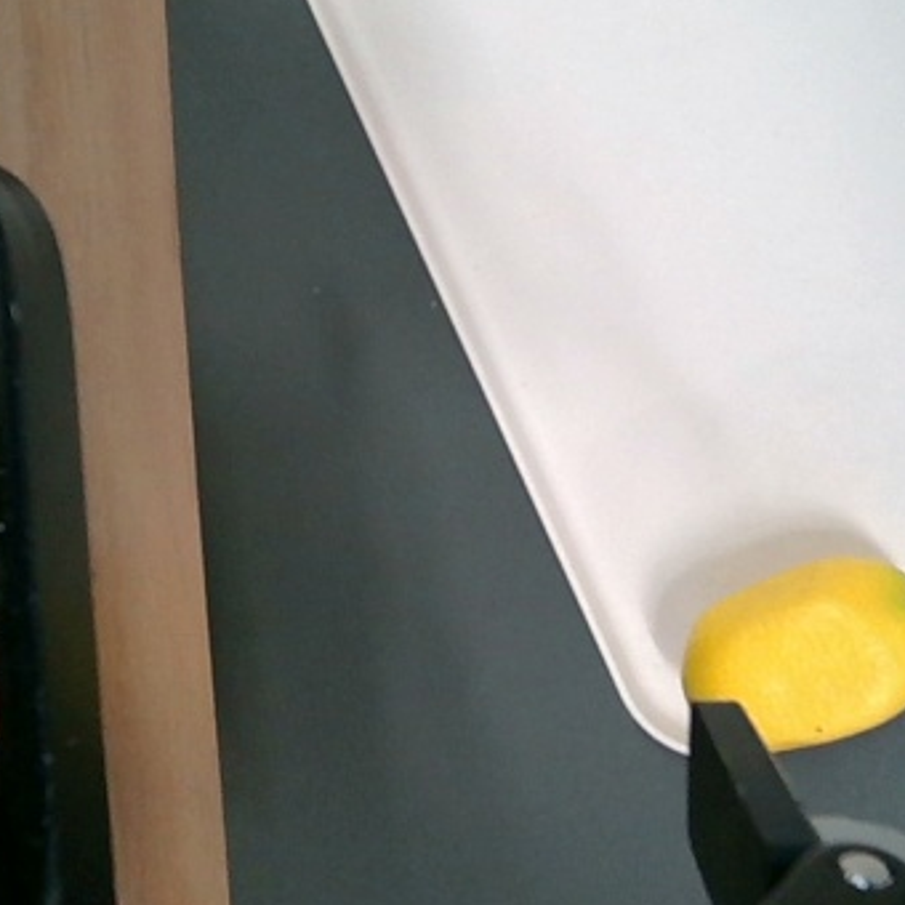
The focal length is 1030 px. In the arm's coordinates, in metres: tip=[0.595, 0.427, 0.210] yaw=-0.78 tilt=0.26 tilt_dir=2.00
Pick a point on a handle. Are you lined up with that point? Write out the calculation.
Handle: pixel (17, 501)
Going straight down, the gripper lands at: (569, 489)
Offset right in the image ≈ -0.026 m
Offset up in the image ≈ 0.040 m
Image right, in the arm's axes = (cos(yaw), sin(yaw)) = (cos(-0.78), sin(-0.78)) = (0.711, -0.703)
Image up, in the arm's axes = (-sin(yaw), cos(yaw)) = (0.703, 0.711)
Move = offset right × image right + offset up × image up = -0.026 × (0.711, -0.703) + 0.040 × (0.703, 0.711) = (0.010, 0.047) m
Target = tip + move = (0.595, 0.427) + (0.010, 0.047) = (0.605, 0.474) m
Length of the move = √(0.010² + 0.047²) = 0.048 m
Lined up (within 0.02 m)? 0.048 ≥ 0.02, so no
